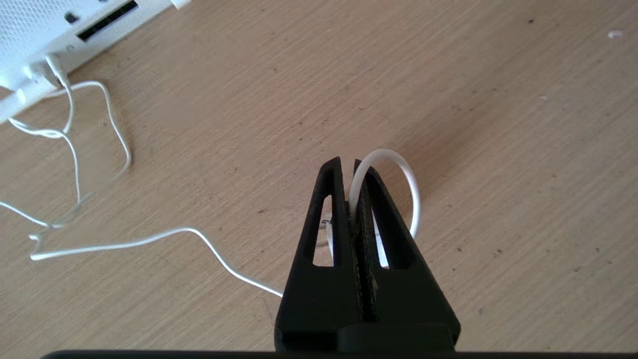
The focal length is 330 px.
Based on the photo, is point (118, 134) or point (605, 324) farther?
point (118, 134)

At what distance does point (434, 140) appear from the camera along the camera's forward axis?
25.7 centimetres

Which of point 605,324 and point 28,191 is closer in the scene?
point 605,324

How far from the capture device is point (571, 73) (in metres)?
0.255

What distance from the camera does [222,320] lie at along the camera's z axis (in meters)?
0.248

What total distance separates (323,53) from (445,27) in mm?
107

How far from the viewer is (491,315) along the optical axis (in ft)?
0.753

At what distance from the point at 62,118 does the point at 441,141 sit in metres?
0.332

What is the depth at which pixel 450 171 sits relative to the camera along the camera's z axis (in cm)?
25.1

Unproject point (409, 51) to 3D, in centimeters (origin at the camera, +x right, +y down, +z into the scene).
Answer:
(7.7, -11.3, 27.4)

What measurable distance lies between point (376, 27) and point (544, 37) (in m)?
0.138

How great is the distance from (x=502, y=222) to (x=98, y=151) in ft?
1.113

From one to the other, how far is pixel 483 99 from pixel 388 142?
0.084m

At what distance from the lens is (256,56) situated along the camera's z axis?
0.287 metres

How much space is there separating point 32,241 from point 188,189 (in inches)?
5.65

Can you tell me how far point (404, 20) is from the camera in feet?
0.916

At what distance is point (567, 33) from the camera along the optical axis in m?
0.262

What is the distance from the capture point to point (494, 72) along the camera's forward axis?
262mm

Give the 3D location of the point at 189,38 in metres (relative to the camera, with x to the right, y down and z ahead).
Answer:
(-0.118, -0.135, 0.297)

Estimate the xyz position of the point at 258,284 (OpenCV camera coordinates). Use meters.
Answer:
(-0.046, 0.077, 0.249)

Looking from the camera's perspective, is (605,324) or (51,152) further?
(51,152)
